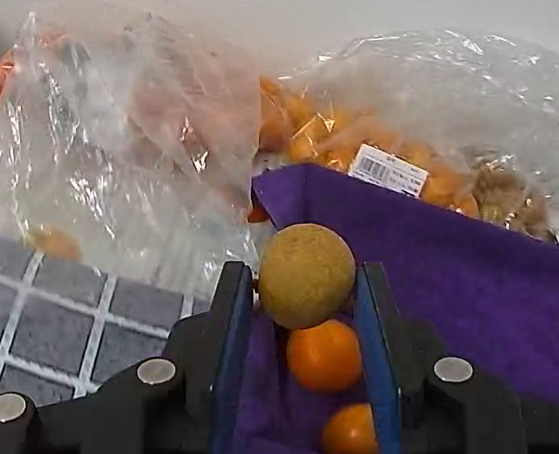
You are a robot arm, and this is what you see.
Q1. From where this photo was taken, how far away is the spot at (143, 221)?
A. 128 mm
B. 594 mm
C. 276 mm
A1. C

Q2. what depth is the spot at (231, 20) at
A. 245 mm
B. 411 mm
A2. B

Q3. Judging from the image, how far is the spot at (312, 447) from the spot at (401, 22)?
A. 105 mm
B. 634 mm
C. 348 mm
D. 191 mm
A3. C

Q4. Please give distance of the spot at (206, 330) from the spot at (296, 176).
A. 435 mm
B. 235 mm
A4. B

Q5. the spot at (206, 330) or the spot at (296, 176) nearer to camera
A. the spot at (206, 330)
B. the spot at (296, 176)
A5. A

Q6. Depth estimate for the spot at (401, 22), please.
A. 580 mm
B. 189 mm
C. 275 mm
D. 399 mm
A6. D

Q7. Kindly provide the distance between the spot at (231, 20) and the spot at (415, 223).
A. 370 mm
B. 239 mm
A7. B

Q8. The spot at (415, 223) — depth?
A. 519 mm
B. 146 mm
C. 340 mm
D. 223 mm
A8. C

